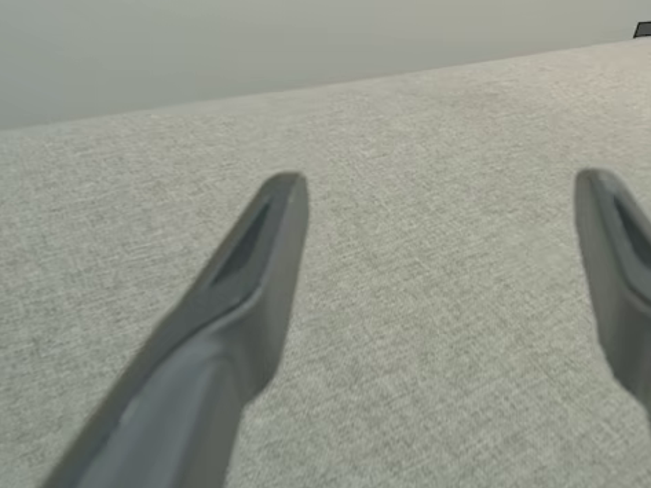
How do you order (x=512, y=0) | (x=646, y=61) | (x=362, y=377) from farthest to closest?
1. (x=512, y=0)
2. (x=646, y=61)
3. (x=362, y=377)

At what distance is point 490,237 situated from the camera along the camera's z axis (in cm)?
23.2

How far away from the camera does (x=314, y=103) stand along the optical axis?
0.304 meters

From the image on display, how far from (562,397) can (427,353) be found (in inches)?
1.47

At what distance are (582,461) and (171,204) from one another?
0.146 m

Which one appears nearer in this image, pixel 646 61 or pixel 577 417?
pixel 577 417

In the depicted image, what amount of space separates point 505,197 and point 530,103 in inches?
3.91

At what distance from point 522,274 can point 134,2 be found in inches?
13.69

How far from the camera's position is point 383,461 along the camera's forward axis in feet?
0.526

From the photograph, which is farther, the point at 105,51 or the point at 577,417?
the point at 105,51

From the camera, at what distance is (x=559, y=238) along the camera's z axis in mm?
237

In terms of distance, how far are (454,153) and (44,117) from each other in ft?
1.044

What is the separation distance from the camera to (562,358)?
0.190m

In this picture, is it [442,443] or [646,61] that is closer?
[442,443]

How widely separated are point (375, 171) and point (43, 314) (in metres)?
0.125

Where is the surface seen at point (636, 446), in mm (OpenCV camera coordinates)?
(79, 51, 169)

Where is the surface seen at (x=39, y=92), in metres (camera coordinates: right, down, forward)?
(-0.190, -0.102, 0.464)

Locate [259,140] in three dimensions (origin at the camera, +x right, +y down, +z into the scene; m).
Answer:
(-0.026, -0.041, 0.269)

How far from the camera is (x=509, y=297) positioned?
0.682 feet

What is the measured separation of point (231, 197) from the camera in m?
0.236

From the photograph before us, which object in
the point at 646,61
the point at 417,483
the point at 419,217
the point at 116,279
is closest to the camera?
the point at 417,483

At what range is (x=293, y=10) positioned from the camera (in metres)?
0.501

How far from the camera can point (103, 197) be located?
231mm
